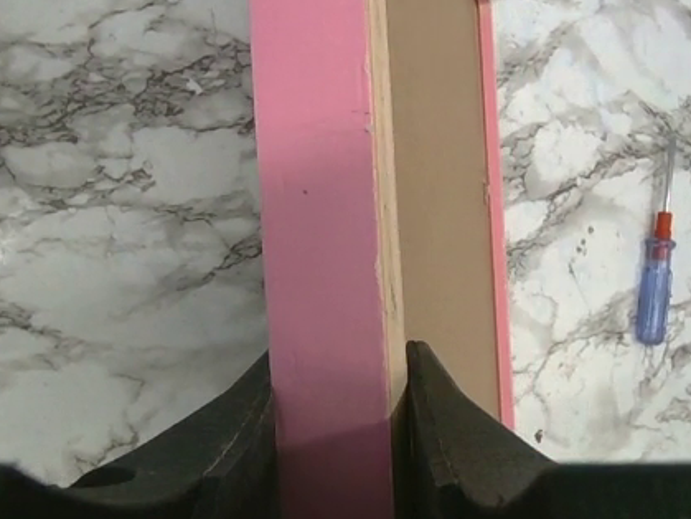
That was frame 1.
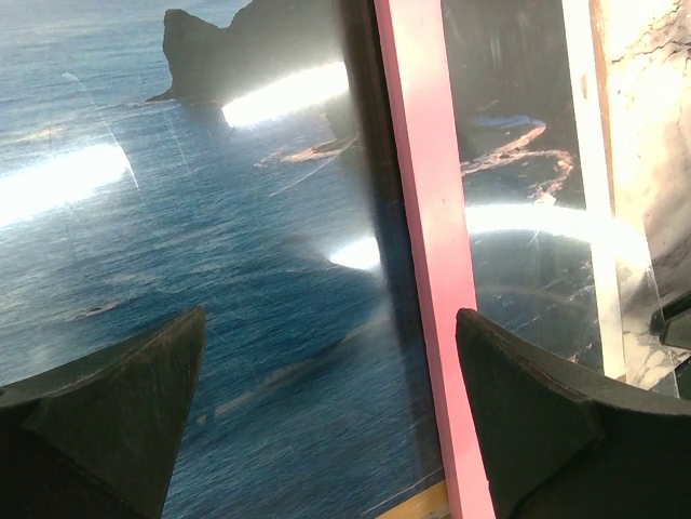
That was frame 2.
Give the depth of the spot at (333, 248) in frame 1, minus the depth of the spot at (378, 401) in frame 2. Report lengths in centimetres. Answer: -7.8 cm
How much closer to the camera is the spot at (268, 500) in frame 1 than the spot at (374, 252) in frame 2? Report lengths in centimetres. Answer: 7.8 cm
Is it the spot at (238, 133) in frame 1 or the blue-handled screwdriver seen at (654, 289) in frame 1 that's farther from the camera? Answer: the blue-handled screwdriver seen at (654, 289) in frame 1
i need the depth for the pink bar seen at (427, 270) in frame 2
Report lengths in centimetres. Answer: 17.9 cm
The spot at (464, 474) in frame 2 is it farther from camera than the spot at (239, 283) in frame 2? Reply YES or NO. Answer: YES
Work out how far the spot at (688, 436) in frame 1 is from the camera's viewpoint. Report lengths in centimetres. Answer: 51.1 cm
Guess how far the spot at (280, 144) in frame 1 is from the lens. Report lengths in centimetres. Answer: 11.2 cm
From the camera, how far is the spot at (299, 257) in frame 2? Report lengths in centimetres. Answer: 16.5 cm
